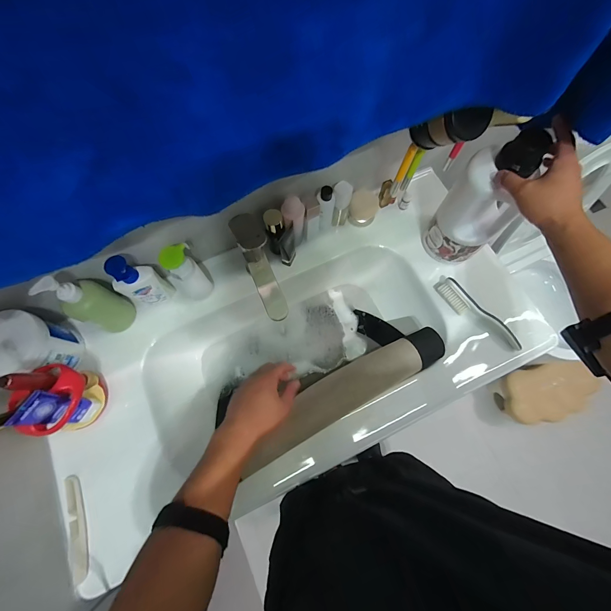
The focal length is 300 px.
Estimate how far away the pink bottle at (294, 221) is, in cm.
63.4
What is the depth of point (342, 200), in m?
0.645
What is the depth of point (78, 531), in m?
0.520
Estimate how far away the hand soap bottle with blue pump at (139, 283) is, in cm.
58.2
